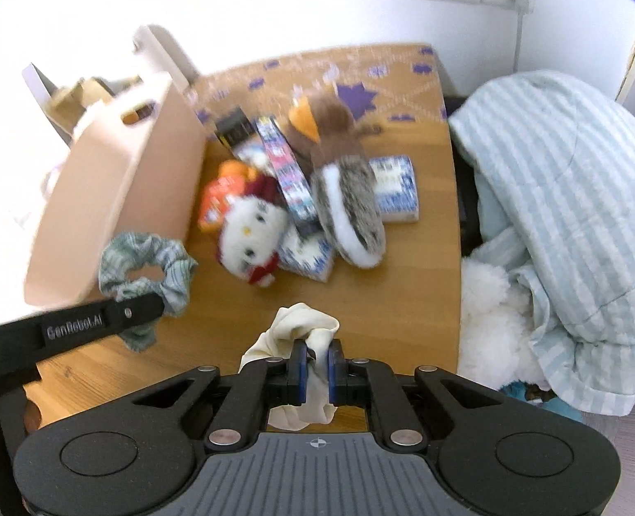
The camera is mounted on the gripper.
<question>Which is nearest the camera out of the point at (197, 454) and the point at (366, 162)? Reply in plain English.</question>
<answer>In the comparison between the point at (197, 454) and the point at (366, 162), the closer to the camera is the point at (197, 454).</answer>
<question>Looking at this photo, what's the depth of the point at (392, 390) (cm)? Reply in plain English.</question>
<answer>The z-distance from the camera to the point at (392, 390) is 7.4 centimetres.</answer>
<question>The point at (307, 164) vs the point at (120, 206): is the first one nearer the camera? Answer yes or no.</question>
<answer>no</answer>
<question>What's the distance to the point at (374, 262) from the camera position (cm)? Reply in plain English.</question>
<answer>The point at (374, 262) has a depth from the camera of 22.0 centimetres.</answer>
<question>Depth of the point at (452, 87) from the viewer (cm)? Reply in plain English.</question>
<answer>Judging by eye, the point at (452, 87) is 42.6 centimetres from the camera.</answer>
